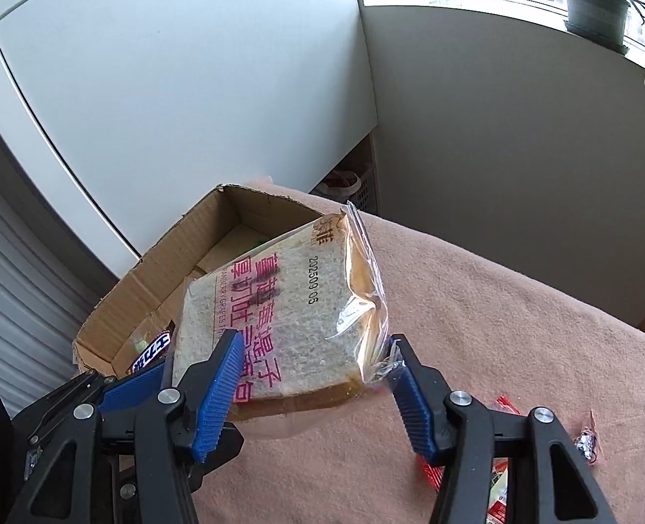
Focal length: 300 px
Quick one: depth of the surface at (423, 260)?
Somewhere near 0.290 metres.
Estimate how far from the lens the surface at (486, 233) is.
I'd estimate 0.750 metres.
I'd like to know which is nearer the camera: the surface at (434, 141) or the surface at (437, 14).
The surface at (437, 14) is nearer.
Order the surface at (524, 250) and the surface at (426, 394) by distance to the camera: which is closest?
The surface at (426, 394) is closest.
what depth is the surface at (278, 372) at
About 0.109 metres.
